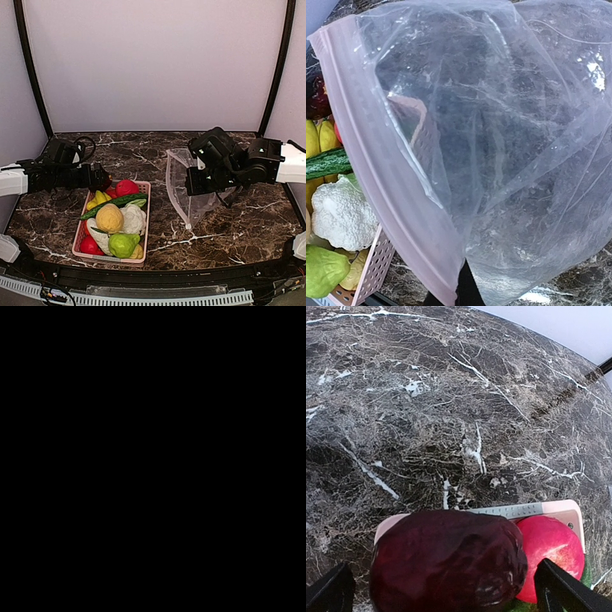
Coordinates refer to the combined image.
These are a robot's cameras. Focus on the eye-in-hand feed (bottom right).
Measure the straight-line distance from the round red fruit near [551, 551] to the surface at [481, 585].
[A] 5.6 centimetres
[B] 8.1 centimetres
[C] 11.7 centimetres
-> [B] 8.1 centimetres
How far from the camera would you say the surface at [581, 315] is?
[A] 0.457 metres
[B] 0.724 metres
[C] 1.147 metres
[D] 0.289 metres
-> [A] 0.457 metres
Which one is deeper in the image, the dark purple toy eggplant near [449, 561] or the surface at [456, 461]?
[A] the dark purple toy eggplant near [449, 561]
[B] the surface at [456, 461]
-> [B] the surface at [456, 461]
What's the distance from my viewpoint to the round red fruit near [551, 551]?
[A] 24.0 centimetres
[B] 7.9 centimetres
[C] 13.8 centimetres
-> [C] 13.8 centimetres
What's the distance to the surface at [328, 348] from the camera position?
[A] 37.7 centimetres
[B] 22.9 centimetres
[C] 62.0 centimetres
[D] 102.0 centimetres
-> [B] 22.9 centimetres
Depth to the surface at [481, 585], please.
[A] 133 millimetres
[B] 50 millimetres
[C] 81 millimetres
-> [C] 81 millimetres
